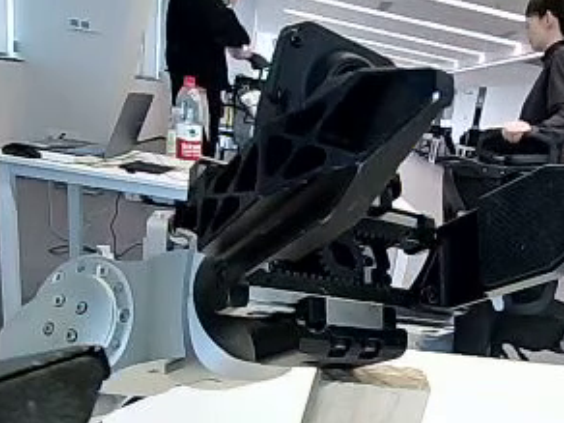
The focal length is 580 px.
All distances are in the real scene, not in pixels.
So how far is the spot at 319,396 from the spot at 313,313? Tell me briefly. I get 2.9cm.
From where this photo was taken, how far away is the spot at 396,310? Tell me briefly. 19.6cm, roughly.
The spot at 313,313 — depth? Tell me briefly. It's about 19.1cm away.
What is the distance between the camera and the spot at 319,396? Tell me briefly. It's 19.0cm away.
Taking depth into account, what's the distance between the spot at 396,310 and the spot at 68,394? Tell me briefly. 13.1cm
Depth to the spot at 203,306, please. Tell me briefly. Roughly 19.5cm.
